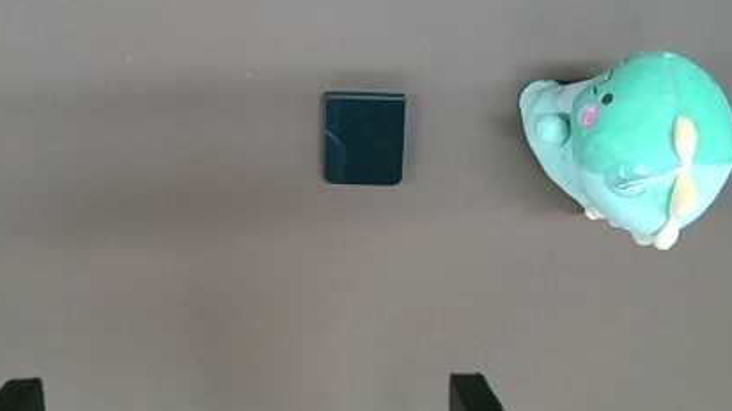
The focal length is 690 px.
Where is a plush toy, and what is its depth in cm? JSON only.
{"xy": [637, 140], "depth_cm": 43.7}
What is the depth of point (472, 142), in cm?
62.1
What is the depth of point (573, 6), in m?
0.58
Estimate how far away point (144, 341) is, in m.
0.70
